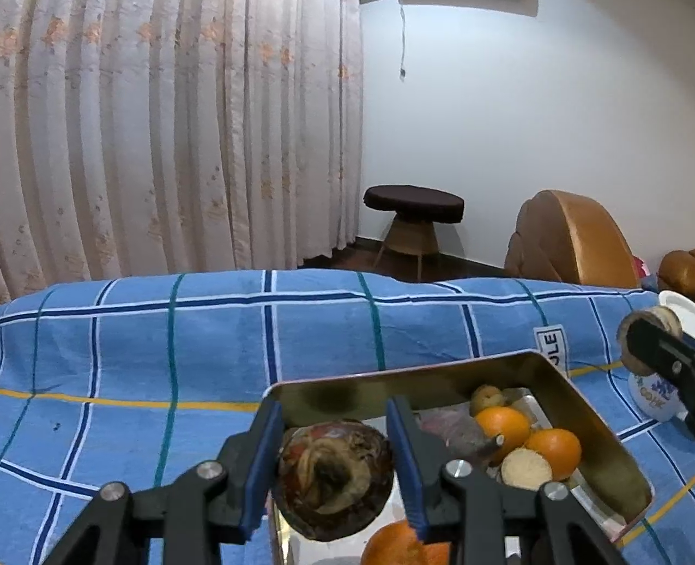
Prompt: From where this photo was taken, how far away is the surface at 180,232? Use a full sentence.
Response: Relative to the camera, the surface at 180,232 sits at a depth of 44.0 inches.

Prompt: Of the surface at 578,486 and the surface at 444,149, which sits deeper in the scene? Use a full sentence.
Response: Given the surface at 578,486 and the surface at 444,149, the farther one from the lens is the surface at 444,149.

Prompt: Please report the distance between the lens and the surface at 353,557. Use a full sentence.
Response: The z-distance from the camera to the surface at 353,557 is 4.9 inches.

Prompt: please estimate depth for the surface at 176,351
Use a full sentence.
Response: The surface at 176,351 lies at roughly 8.7 inches from the camera.

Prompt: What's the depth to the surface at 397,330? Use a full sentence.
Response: The surface at 397,330 is at a depth of 9.4 inches.

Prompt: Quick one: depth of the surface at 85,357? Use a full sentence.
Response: The camera is separated from the surface at 85,357 by 8.3 inches.

